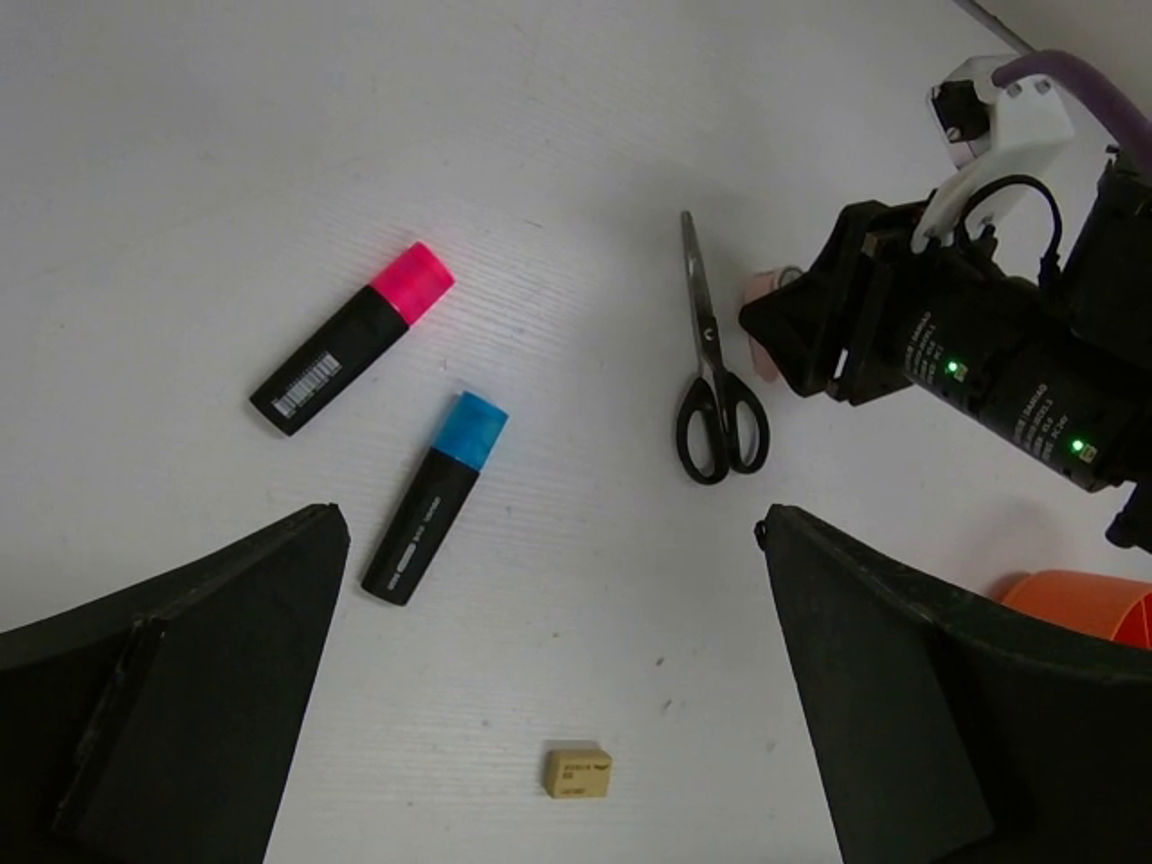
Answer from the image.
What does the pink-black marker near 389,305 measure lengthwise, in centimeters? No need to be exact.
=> 10 centimeters
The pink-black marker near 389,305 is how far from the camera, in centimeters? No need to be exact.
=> 32 centimeters
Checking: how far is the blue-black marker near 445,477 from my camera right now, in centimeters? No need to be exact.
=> 33 centimeters
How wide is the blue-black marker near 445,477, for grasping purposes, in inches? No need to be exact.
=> 1 inch
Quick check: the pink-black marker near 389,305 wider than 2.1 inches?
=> No
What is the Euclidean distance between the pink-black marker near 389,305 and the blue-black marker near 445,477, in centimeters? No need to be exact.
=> 8 centimeters
